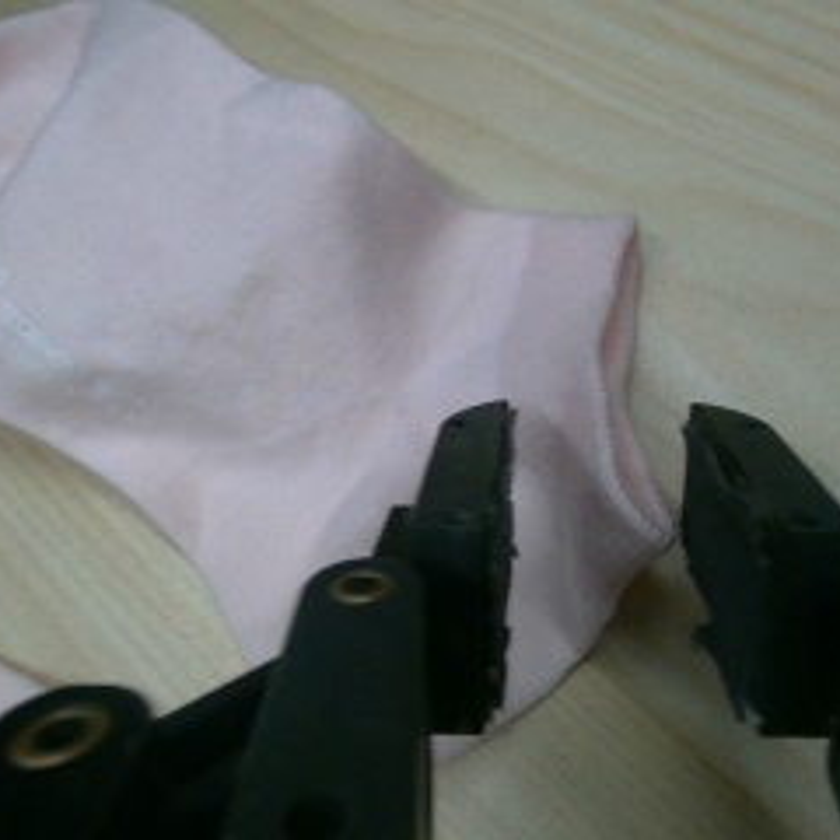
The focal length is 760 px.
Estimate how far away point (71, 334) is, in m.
0.12
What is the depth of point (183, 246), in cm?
12.4
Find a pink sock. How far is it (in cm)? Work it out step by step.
Location: (194, 281)
Endpoints: (179, 542), (369, 125)
Size in pixels = √((369 - 179)² + (542 - 125)²) = 458 px
Physical size ≈ 7.7 cm
Depth = focal length × physical size / size in pixels = 760 × 7.7 / 458 = 12.8 cm
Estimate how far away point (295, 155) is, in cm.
12.5
